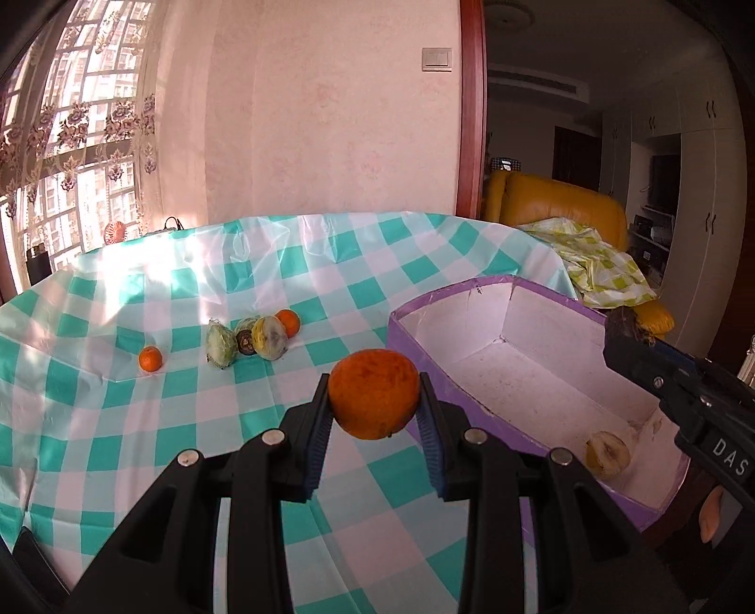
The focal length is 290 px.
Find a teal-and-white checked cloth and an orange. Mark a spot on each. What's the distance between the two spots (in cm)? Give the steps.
Teal-and-white checked cloth: pixel (394, 555), depth ~ 17.3 cm
Orange: pixel (373, 387), depth ~ 9.7 cm
Offset across the image ~ 17.1 cm
Depth offset = 17.3 - 9.7 = 7.6 cm
Distance = sqrt(offset across the image**2 + depth offset**2) = sqrt(17.1**2 + 7.6**2) = 18.7 cm
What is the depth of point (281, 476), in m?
0.066
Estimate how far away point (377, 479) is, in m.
0.242
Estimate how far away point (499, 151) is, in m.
3.574
